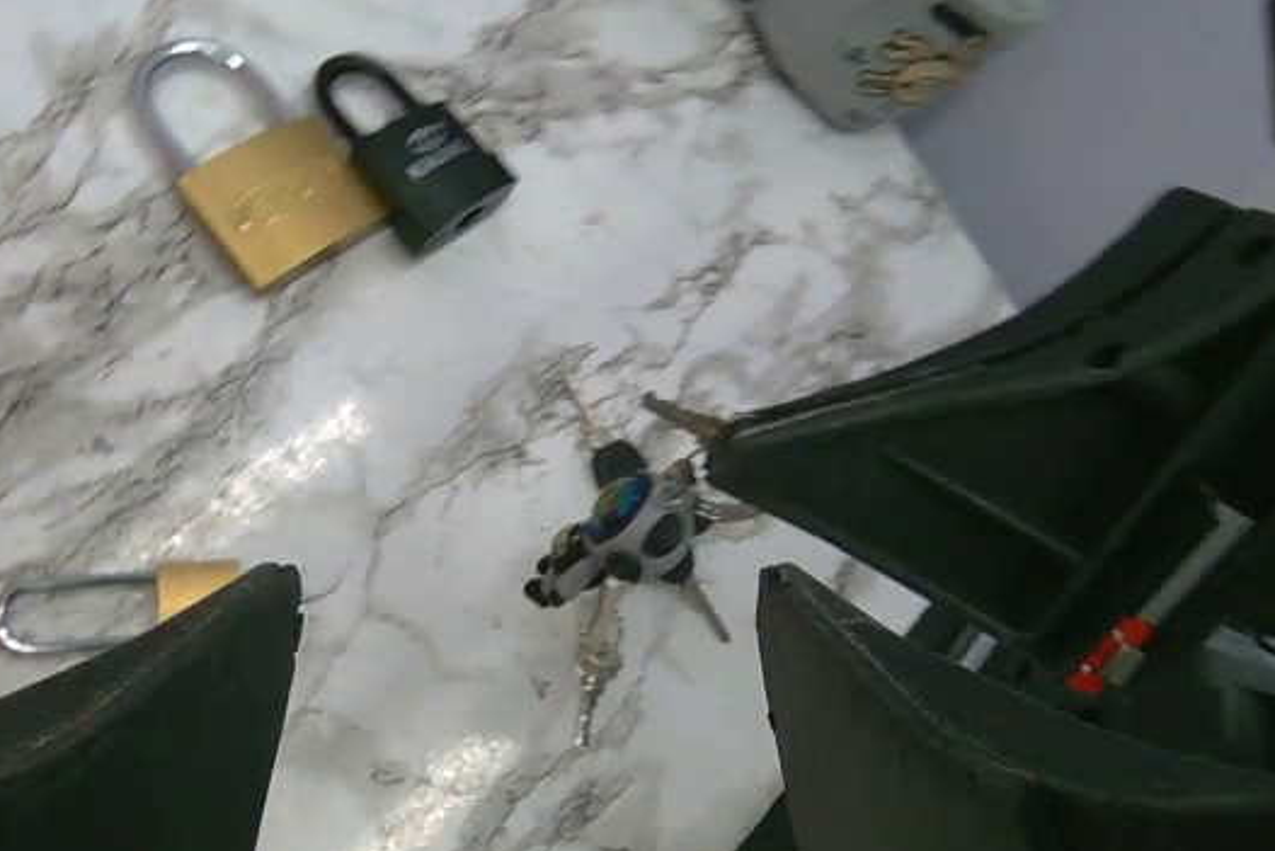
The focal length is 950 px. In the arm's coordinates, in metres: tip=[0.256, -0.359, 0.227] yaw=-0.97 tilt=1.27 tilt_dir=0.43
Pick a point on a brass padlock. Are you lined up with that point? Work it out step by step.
Brass padlock: at (282, 202)
Going straight down, the gripper lands at: (257, 712)
Error right in the image ≈ -0.015 m, ignoring height (the point only appears right of the landing spot because of the viewpoint)
Error up in the image ≈ 0.186 m
Image right, in the arm's axes = (cos(yaw), sin(yaw)) = (cos(-0.97), sin(-0.97)) = (0.565, -0.825)
Image up, in the arm's axes = (-sin(yaw), cos(yaw)) = (0.825, 0.565)
Move = error right × image right + error up × image up = -0.015 × (0.565, -0.825) + 0.186 × (0.825, 0.565) = (0.145, 0.117) m
Goal = tip + move = (0.256, -0.359) + (0.145, 0.117) = (0.401, -0.242) m
Length of the move = √(0.145² + 0.117²) = 0.186 m
Lined up (within 0.02 m)? 0.186 ≥ 0.02, so no
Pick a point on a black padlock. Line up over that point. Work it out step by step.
Black padlock: at (439, 180)
Going straight down, the gripper lands at: (257, 712)
Error right in the image ≈ 0.043 m
Error up in the image ≈ 0.209 m
Image right, in the arm's axes = (cos(yaw), sin(yaw)) = (cos(-0.97), sin(-0.97)) = (0.565, -0.825)
Image up, in the arm's axes = (-sin(yaw), cos(yaw)) = (0.825, 0.565)
Move = error right × image right + error up × image up = 0.043 × (0.565, -0.825) + 0.209 × (0.825, 0.565) = (0.197, 0.083) m
Goal = tip + move = (0.256, -0.359) + (0.197, 0.083) = (0.453, -0.276) m
Length of the move = √(0.197² + 0.083²) = 0.214 m
Lined up before the move (within 0.02 m)? 0.214 ≥ 0.02, so no
